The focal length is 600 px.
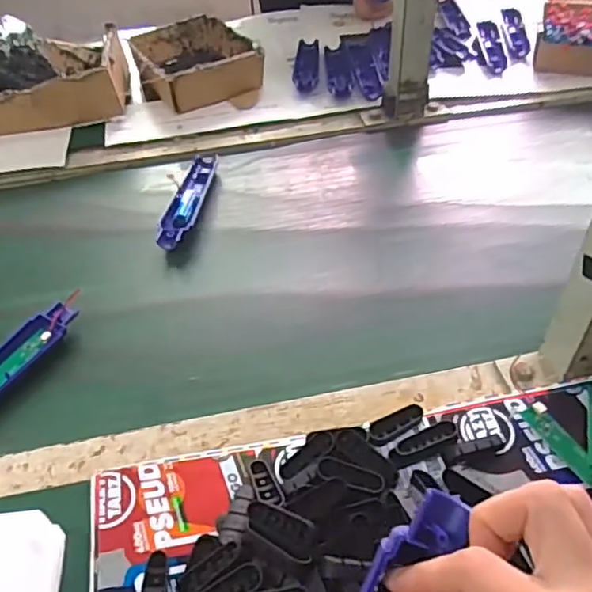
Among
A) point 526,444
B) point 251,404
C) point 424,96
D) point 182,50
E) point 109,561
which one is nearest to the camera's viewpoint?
point 109,561

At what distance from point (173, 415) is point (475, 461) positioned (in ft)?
0.832

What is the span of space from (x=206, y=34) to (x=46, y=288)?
0.542m

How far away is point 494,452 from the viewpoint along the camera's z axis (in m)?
0.452

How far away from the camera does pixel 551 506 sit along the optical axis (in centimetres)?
23.2

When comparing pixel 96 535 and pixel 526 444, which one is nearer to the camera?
pixel 96 535

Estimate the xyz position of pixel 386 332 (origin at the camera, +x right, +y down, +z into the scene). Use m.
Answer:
(0.085, 0.035, 0.565)

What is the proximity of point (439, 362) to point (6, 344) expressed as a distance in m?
0.400

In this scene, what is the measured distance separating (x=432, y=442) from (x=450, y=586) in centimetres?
22.2

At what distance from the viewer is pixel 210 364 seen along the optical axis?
0.549m

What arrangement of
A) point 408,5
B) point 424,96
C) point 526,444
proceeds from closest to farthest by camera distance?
point 526,444
point 408,5
point 424,96

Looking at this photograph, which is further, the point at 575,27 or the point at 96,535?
the point at 575,27

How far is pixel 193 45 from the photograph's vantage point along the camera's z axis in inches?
38.31

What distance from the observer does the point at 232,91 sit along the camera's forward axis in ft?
2.858

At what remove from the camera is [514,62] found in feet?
3.041

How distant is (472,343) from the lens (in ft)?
1.867

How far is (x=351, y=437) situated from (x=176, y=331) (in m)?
0.212

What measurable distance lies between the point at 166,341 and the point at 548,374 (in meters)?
0.344

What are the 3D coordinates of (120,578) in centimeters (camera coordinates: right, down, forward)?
(-11.6, 18.8, 39.9)

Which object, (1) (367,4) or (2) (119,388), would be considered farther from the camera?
(1) (367,4)

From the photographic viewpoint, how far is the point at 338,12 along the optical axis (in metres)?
1.090

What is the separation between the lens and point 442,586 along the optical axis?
230 mm

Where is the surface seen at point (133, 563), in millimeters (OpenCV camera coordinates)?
(-110, 181, 405)
